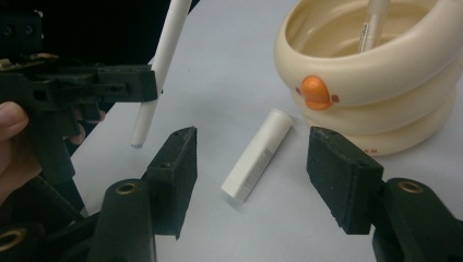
the depth move for the short white tube to reach the cream ringed holder at <377, 86>, relative to the camera, is closer
Horizontal move in the image needed to bring the cream ringed holder at <377, 86> to the short white tube: left.
The vertical direction in the picture that takes the short white tube to the cream ringed holder at <377, 86> is up.
